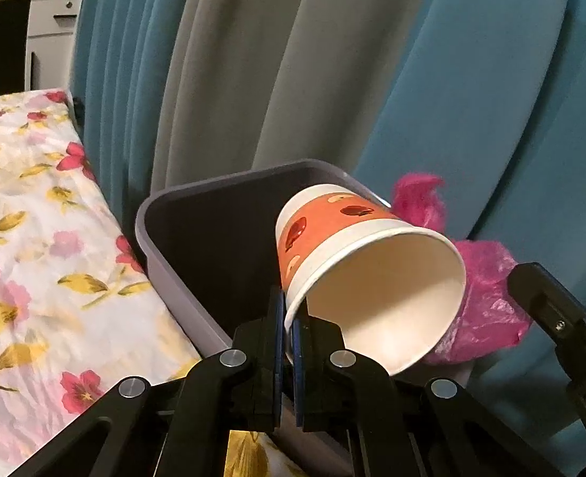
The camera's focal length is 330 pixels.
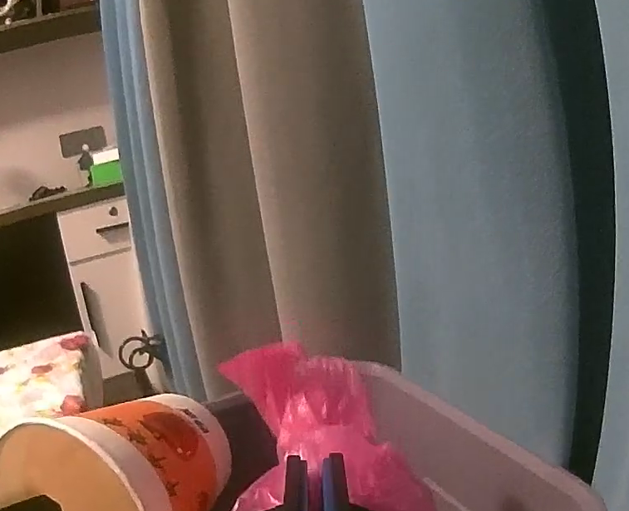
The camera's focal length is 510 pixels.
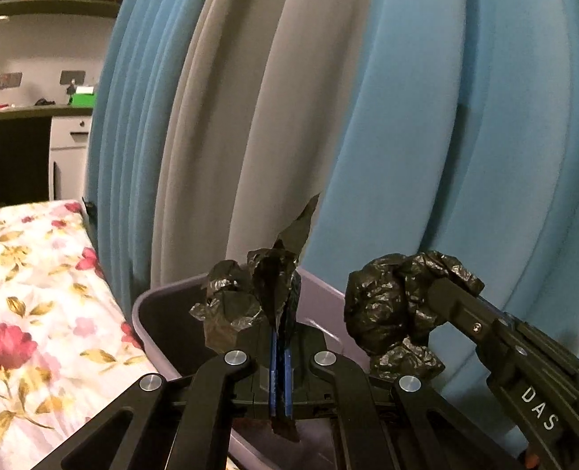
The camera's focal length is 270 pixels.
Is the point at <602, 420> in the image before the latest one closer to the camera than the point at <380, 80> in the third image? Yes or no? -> yes
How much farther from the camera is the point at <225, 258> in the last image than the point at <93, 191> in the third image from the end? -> 0.183 meters
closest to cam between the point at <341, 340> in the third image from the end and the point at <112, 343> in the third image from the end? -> the point at <341, 340> in the third image from the end
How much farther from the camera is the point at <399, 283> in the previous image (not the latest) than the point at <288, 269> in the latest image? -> 0.221 meters
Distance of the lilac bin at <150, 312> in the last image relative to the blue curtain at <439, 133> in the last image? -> 0.332 meters
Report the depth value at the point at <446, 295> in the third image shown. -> 0.122 meters
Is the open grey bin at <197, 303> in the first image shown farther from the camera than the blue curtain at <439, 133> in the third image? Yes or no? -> no
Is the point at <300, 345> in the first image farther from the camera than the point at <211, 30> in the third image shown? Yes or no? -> no
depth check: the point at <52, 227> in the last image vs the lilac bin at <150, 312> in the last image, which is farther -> the point at <52, 227> in the last image
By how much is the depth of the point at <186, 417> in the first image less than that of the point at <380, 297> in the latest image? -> 0.085 meters
